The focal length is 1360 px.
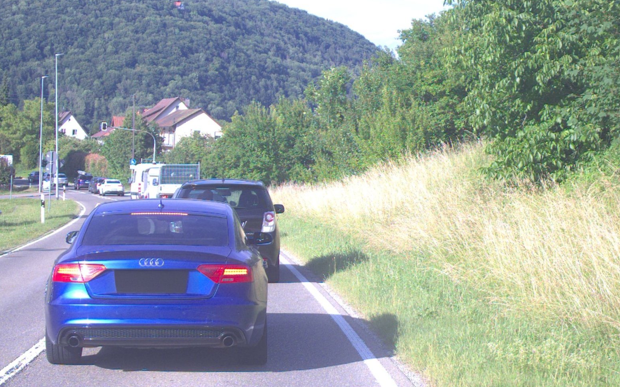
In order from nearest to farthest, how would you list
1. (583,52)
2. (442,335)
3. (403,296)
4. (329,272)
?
1. (442,335)
2. (403,296)
3. (329,272)
4. (583,52)

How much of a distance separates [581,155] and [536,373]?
2033 centimetres

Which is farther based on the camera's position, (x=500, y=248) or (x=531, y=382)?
(x=500, y=248)

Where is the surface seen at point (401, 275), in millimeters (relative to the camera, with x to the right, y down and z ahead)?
(1375, 1209, 20347)

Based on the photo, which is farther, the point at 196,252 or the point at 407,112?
the point at 407,112

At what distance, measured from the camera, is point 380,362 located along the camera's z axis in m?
11.9

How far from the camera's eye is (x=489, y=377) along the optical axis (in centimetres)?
1003

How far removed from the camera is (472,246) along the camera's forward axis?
2217cm

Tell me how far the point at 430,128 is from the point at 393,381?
4068 centimetres

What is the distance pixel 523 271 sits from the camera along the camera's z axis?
55.0 ft

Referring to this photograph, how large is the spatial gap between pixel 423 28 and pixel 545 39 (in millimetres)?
36417

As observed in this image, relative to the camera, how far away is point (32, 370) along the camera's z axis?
11.2m

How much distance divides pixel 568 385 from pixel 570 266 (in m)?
6.85

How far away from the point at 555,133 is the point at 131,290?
62.5ft

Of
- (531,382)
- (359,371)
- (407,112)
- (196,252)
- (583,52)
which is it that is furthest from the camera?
(407,112)

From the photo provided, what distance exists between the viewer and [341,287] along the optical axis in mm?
20506

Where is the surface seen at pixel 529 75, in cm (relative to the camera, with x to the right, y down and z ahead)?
(442, -236, 2754)

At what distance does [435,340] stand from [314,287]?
8441mm

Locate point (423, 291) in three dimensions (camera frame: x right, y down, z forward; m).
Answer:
(1.41, 1.22, 17.03)

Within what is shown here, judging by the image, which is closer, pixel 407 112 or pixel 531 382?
pixel 531 382

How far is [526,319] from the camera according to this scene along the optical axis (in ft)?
43.4

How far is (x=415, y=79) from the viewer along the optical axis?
59.1 metres

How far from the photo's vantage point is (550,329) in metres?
13.6
